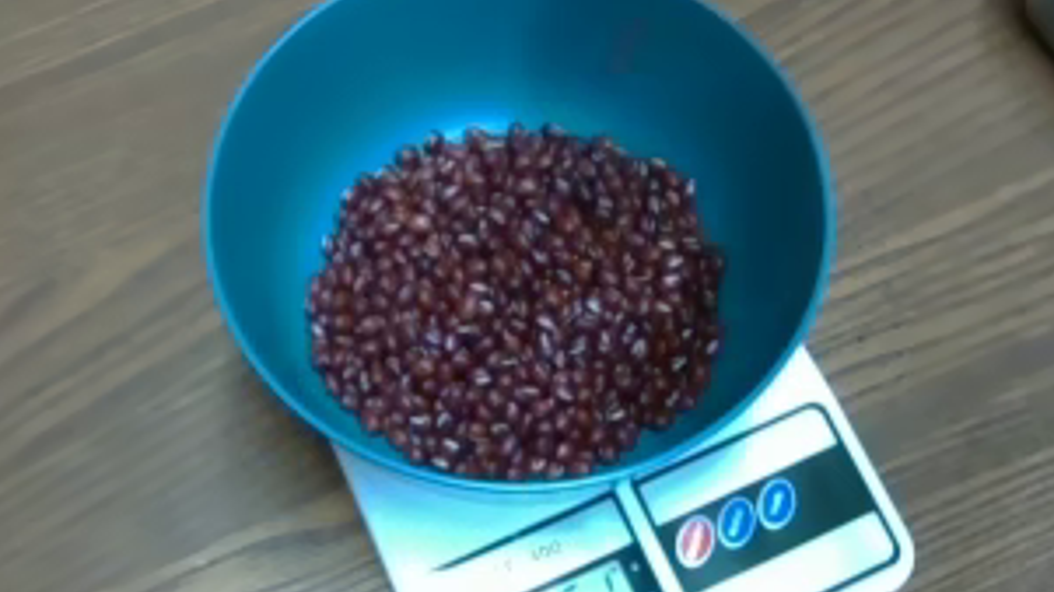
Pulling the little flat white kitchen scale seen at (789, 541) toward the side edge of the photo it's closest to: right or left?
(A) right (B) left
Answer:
(A)
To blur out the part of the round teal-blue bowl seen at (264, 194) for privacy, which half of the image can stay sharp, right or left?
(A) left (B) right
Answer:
(B)
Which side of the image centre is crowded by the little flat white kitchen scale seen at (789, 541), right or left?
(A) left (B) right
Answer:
(B)
